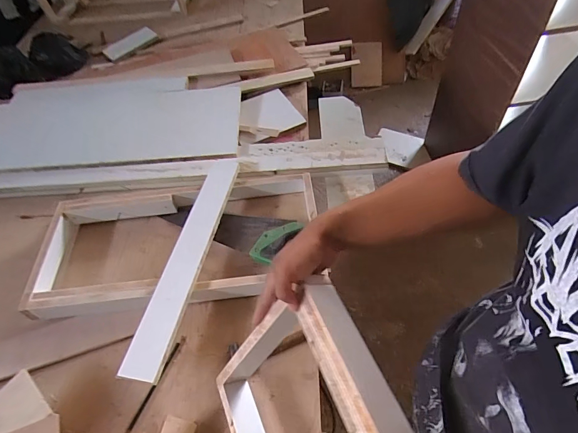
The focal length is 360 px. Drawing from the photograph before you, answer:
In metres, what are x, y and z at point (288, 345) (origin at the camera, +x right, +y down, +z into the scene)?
(-0.002, 0.234, 0.660)

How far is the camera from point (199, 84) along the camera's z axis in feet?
3.63

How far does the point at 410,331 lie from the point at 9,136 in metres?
1.54

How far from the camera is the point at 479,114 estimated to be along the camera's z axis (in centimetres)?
171.1

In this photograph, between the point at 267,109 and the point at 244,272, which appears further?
the point at 267,109

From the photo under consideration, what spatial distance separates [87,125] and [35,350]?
0.73m

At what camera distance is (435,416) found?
485 millimetres

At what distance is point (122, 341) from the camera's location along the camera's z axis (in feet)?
2.29

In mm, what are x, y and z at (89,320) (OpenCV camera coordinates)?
(-395, 206, 720)

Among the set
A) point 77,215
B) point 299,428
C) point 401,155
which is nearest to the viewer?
point 299,428

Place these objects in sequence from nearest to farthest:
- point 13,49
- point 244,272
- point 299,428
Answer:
point 299,428, point 244,272, point 13,49

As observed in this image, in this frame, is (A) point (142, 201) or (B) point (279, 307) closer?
(B) point (279, 307)

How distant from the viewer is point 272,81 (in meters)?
1.12

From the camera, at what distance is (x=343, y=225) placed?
456 millimetres

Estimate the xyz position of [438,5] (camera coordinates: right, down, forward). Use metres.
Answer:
(0.843, -1.185, 2.052)

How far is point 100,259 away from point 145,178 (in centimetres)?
22.6

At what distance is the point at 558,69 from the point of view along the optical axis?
1.11m

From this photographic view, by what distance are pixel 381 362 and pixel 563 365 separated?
1096 millimetres

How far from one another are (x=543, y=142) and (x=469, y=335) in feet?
0.82

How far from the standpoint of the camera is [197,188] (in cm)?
87.0

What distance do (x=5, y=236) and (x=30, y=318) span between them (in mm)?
297

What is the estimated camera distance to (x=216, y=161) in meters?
0.91

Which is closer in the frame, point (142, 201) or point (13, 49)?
point (142, 201)
